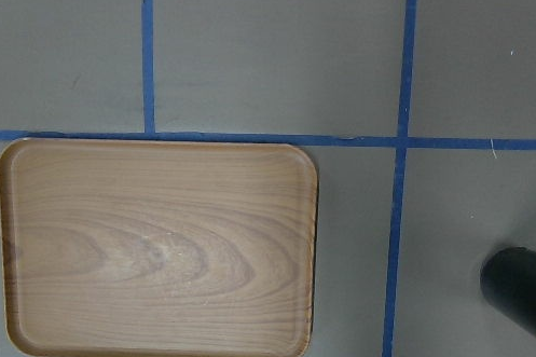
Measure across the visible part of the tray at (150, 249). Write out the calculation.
Actual span ≈ 31.3 cm
Edge pixels: (2, 246), (313, 255)
Span in pixels = sqrt((313 - 2)^2 + (255 - 246)^2) = 311 px
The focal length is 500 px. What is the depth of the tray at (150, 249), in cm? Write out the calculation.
Depth = focal length * actual span / span in pixels = 500 * 31.3 / 311 = 50.3 cm
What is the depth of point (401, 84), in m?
0.47
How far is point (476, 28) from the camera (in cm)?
46.4
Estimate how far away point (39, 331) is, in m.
0.52
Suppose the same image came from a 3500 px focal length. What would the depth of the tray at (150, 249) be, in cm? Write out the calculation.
Depth = focal length * actual span / span in pixels = 3500 * 31.3 / 311 = 352.3 cm
